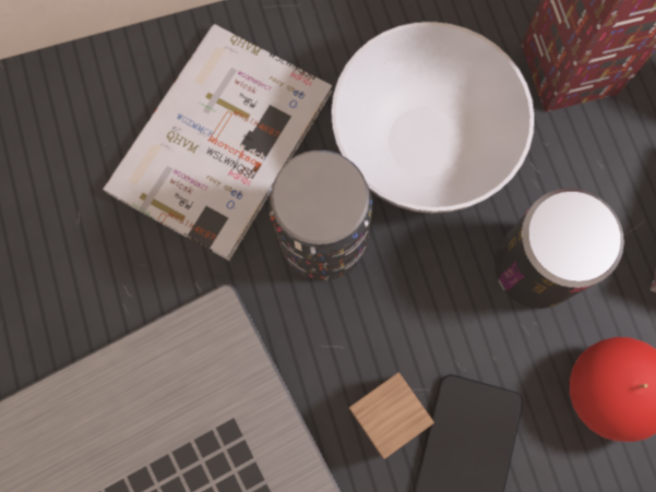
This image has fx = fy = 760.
the jar located at (x=321, y=214) depth from viewpoint (centimeters) = 52.7
pixel (x=159, y=429) distance to camera (centimeters) = 60.9
which farther pixel (x=561, y=0) vs the bowl located at (x=432, y=117) = bowl located at (x=432, y=117)
sensor-to-pixel (x=380, y=112) distance (centimeters) = 67.1
the bowl located at (x=432, y=117) / the jar located at (x=321, y=214) distance (centimeters) = 19.9
pixel (x=515, y=208) depth (from camera) (centimeters) = 65.8
